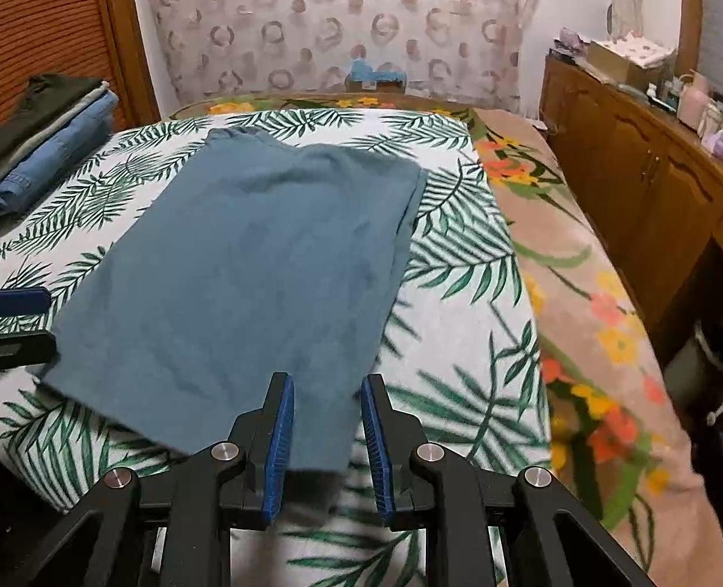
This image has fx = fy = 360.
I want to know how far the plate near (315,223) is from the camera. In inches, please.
I don't see the plate anywhere in the frame.

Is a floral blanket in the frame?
Yep.

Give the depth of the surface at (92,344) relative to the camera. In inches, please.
About 6.2 in.

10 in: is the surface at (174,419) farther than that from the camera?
Nope.

